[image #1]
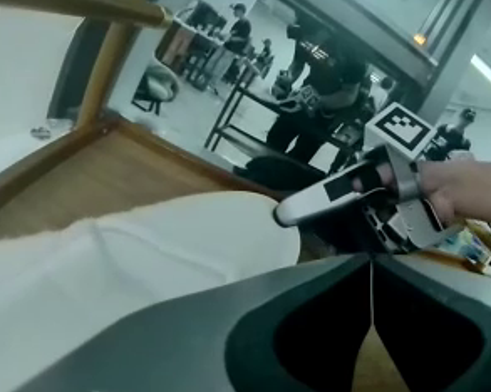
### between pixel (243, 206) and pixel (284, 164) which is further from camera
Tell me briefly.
Farther: pixel (284, 164)

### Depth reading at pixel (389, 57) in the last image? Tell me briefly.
0.525 metres from the camera.

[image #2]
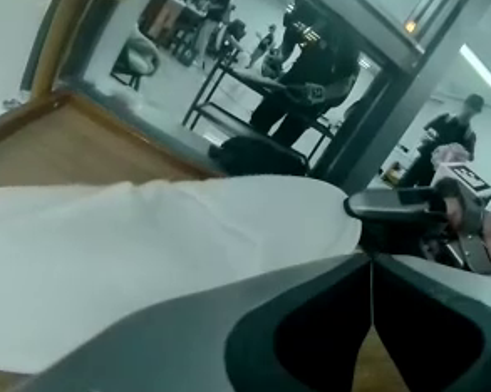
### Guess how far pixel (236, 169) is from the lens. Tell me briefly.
Somewhere near 0.948 metres.

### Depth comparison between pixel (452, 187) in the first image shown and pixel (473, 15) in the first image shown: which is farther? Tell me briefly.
Pixel (473, 15) in the first image shown is the more distant one.

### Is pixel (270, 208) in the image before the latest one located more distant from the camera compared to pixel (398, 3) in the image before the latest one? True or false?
false

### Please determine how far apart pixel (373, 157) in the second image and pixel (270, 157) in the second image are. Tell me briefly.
That's roughly 0.409 metres.

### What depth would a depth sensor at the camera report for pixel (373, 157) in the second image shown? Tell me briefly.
Around 0.646 metres.

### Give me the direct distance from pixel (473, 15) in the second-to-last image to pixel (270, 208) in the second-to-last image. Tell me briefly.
Estimated: 0.812 metres.

